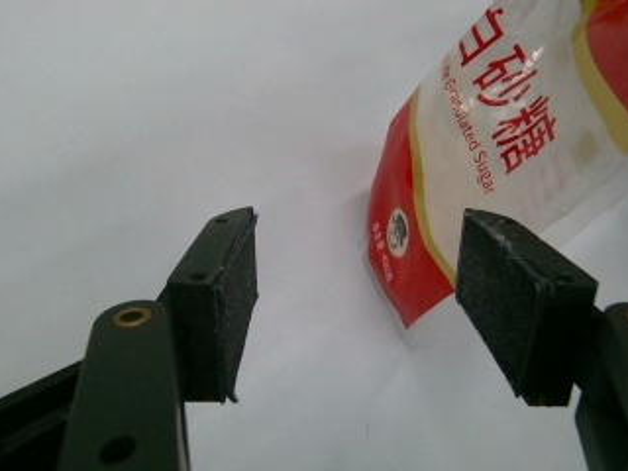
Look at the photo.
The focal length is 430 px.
Find the distance between the point at (x=558, y=393) and the camera.
=> 7.8 cm.
Judging from the image, how far is the point at (x=38, y=224) from the point at (x=311, y=77)?
=> 18.3 cm.
How far does the point at (x=38, y=224) lie from the point of view of this shot?
=> 19.2 cm.
please estimate depth for the point at (x=346, y=220)
=> 23.6 cm.
Is the point at (x=434, y=63) nearer the camera than the point at (x=311, y=77) is? Yes or no?
=> No.
In terms of depth, which comes first from the camera: the point at (x=383, y=81) or the point at (x=346, y=342)?
=> The point at (x=346, y=342).
How much is the distance from the point at (x=346, y=220) to the point at (x=434, y=63)?
=> 17.2 cm.
